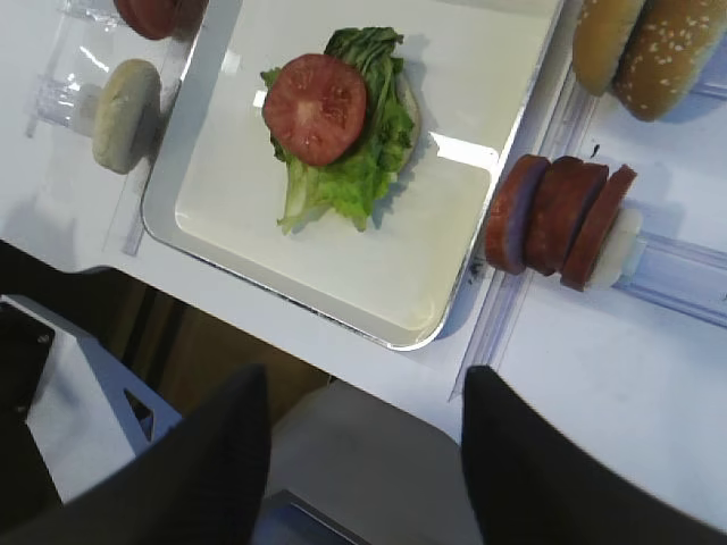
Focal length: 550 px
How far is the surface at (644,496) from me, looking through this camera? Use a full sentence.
In this image, the depth of the surface at (644,496) is roughly 2.8 inches.
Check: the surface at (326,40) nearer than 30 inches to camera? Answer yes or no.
Yes
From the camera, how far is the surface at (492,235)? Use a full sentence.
The range from the camera to the surface at (492,235) is 10.4 inches.
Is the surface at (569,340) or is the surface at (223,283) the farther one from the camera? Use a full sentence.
Between the surface at (569,340) and the surface at (223,283), the object deeper in the scene is the surface at (223,283).
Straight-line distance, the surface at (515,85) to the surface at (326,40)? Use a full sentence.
The distance of the surface at (515,85) from the surface at (326,40) is about 5.6 inches.
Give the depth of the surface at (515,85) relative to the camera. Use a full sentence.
Along the camera's viewing axis, the surface at (515,85) is 13.2 inches out.
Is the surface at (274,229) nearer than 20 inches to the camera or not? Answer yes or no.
Yes
